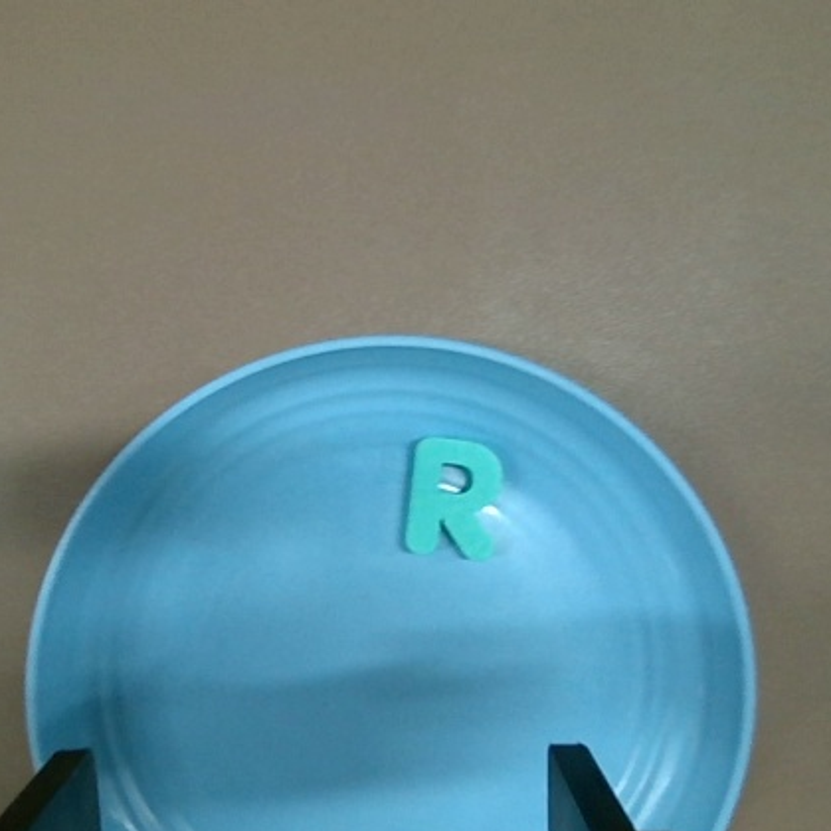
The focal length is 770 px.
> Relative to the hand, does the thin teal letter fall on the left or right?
Right
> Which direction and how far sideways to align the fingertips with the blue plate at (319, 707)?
0.2 in left
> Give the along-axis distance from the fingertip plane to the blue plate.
Approximately 2.4 in
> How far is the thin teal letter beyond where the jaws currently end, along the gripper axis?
Approximately 2.2 in
